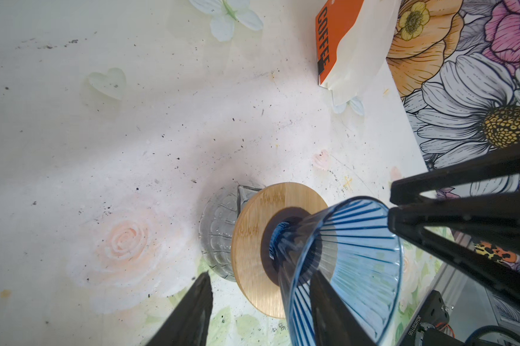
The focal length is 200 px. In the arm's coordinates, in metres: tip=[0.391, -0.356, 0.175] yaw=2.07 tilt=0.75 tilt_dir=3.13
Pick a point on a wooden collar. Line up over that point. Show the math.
Wooden collar: pixel (254, 233)
Where the gripper would land: (226, 258)
Gap right in the picture ≈ 0.019 m
Gap up in the picture ≈ 0.017 m
Picture right, in the arm's axes = (cos(yaw), sin(yaw)) = (cos(2.07), sin(2.07)) = (-0.479, 0.878)
Picture up, in the arm's axes = (-sin(yaw), cos(yaw)) = (-0.878, -0.479)
Move = gap right × picture right + gap up × picture up = 0.019 × (-0.479, 0.878) + 0.017 × (-0.878, -0.479) = (-0.024, 0.009) m
Target = tip + move = (0.391, -0.356) + (-0.024, 0.009) = (0.367, -0.347) m
Distance to move = √((-0.024)² + 0.009²) = 0.026 m
Lined up before moving (within 0.02 m)? 0.026 ≥ 0.02, so no
